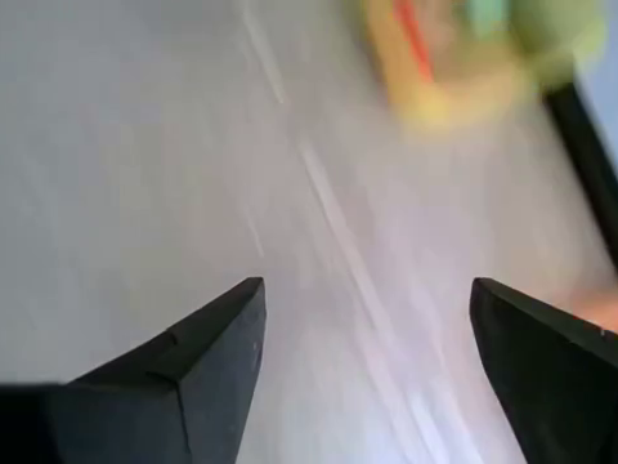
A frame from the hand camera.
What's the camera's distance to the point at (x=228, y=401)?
~80 mm
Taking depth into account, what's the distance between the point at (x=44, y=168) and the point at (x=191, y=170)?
~96 mm
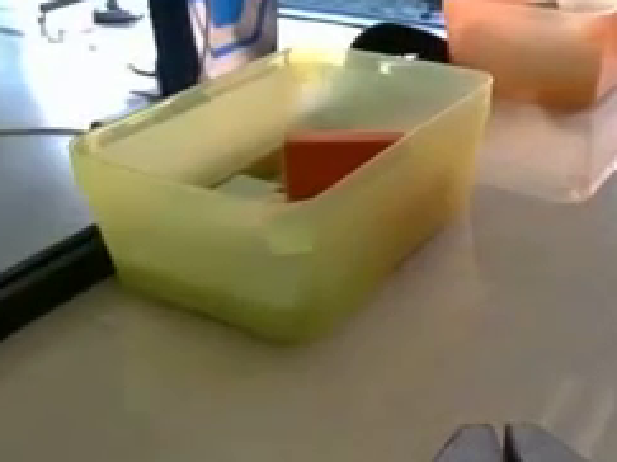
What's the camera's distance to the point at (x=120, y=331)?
~360 mm
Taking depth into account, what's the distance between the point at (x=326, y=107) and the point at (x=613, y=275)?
~200 mm
